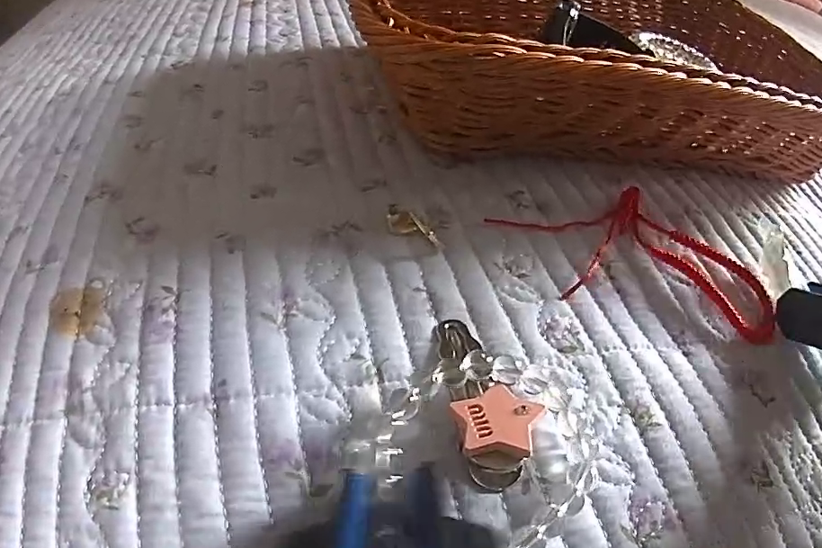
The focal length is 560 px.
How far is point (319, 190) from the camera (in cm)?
19.7
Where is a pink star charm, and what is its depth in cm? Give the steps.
Pixel: (494, 421)
Opposite edges: (454, 417), (533, 421)
Size in pixels = sqrt((533 - 454)**2 + (421 - 417)**2) = 79 px
Physical size ~ 1.9 cm
Depth = focal length * physical size / size in pixels = 560 * 1.9 / 79 = 13.5 cm
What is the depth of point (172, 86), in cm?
25.2
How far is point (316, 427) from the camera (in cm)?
13.6
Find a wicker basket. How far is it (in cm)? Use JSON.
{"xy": [579, 96], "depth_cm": 17.7}
